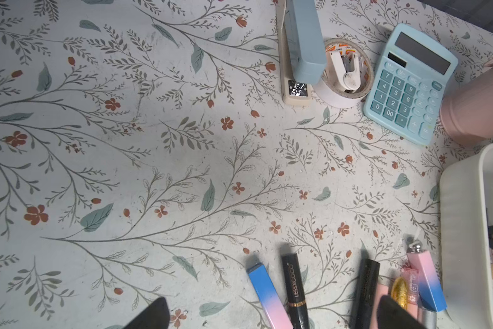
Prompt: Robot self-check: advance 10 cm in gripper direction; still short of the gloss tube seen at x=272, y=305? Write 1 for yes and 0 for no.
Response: 0

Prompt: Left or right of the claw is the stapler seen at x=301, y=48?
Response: right

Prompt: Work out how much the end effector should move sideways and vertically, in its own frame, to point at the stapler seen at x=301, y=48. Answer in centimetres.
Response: 3.4 to the right / 11.2 up

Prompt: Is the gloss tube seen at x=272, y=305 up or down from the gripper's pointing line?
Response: down

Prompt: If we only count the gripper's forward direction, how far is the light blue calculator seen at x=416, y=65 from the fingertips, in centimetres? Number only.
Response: 31.1

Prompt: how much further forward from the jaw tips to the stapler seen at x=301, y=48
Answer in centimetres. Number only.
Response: 21.4

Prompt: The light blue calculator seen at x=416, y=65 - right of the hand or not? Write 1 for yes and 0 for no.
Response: 1

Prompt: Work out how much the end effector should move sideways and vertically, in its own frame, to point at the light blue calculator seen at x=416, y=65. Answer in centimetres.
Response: 22.7 to the right / 9.9 up

